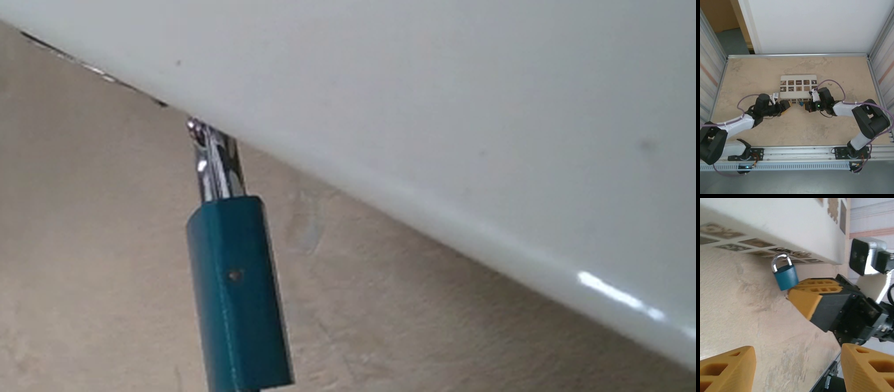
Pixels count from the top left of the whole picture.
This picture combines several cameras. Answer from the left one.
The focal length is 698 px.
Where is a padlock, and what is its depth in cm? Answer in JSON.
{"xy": [241, 295], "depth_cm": 8.5}
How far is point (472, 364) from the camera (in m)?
0.120
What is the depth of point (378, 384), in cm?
13.1
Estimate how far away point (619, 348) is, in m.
0.107
